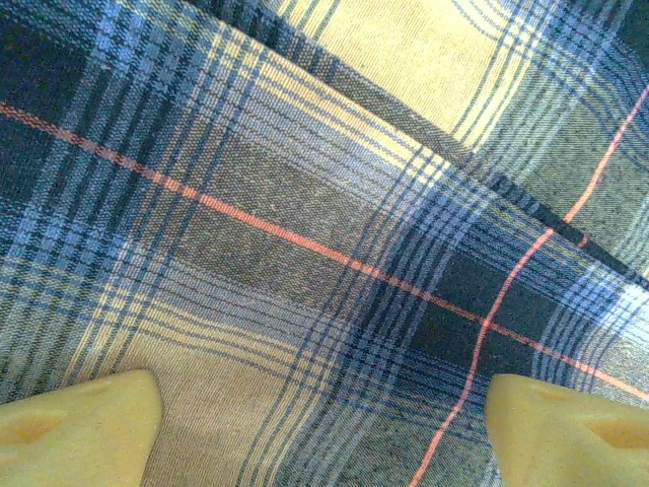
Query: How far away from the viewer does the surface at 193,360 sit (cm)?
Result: 9.2cm
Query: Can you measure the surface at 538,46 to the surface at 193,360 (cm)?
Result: 11.5cm
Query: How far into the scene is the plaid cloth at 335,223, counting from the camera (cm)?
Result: 9.5cm
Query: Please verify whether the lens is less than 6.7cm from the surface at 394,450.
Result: No
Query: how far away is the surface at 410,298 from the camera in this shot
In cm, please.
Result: 10.5cm
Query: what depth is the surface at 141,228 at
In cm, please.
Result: 8.3cm
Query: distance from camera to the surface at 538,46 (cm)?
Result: 10.0cm
